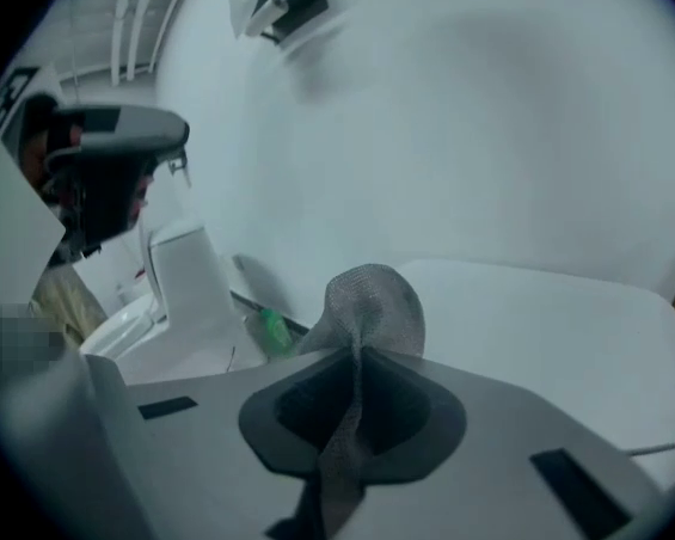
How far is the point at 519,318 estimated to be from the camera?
12.0 cm

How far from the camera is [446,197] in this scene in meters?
0.25

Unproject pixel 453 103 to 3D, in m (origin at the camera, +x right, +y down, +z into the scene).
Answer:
(0.164, -0.243, 0.169)

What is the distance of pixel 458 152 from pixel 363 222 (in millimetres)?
224

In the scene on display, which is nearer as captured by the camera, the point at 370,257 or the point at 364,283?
the point at 364,283

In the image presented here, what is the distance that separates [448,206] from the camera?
25.4 centimetres

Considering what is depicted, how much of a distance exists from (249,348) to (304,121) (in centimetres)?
83.7

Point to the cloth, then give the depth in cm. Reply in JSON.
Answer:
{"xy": [372, 301], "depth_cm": 11.8}

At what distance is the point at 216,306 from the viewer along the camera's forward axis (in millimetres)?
561

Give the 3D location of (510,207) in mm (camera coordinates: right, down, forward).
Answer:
(259, -92, 192)

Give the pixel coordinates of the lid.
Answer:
(556, 321)

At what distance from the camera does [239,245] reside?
81.3 centimetres

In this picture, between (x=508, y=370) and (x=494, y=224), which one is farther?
(x=494, y=224)

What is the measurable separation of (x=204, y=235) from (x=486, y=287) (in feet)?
2.29

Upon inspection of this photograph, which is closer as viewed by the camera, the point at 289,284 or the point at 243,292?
the point at 289,284

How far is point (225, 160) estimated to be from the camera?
0.59m

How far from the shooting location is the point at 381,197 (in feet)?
1.06

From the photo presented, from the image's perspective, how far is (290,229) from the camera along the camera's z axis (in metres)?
0.54

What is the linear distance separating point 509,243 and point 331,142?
384 millimetres
